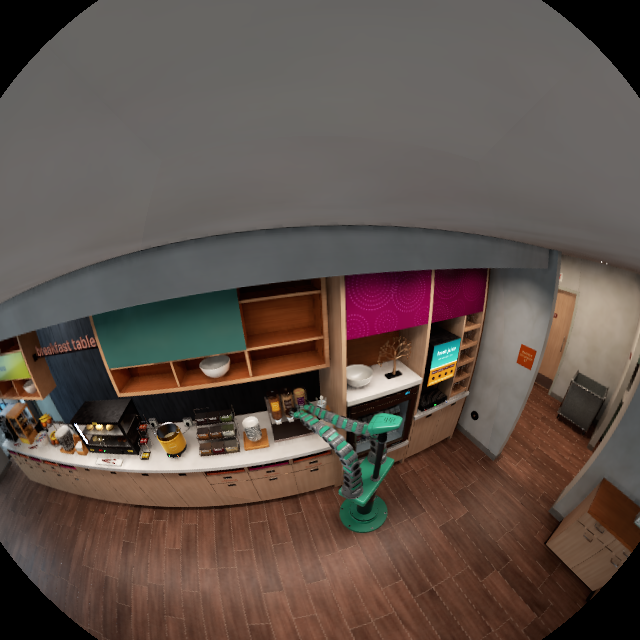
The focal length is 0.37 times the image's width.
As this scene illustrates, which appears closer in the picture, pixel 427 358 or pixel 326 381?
pixel 427 358

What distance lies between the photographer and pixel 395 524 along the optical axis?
1.773 metres

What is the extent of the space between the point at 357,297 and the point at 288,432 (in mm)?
1525

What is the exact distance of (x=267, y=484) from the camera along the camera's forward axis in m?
2.016

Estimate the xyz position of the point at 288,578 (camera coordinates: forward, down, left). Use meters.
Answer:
(1.239, 2.478, 0.302)

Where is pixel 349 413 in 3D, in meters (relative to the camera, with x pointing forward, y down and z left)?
(2.023, 0.857, -0.270)

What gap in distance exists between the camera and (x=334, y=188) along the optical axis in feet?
0.803

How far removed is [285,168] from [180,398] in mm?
4253

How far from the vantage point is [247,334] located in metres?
2.078

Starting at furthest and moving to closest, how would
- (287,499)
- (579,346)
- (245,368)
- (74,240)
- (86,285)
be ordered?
(579,346) → (287,499) → (245,368) → (86,285) → (74,240)

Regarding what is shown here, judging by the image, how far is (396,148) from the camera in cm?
12.0

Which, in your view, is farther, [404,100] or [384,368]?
[384,368]

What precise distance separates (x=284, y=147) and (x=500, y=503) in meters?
3.514

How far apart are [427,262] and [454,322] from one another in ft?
5.243

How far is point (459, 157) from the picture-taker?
4.62 inches

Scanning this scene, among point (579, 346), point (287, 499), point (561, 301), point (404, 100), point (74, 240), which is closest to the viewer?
point (404, 100)

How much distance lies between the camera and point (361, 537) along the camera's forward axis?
66.25 inches

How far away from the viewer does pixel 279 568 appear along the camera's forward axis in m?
1.347

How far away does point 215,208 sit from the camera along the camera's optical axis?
281 millimetres

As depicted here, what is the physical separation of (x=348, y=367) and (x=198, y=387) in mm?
1400

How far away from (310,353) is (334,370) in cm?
34.0

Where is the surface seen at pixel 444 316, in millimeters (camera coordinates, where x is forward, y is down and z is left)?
(1996, -33, -1171)

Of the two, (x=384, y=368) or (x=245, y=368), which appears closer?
(x=245, y=368)
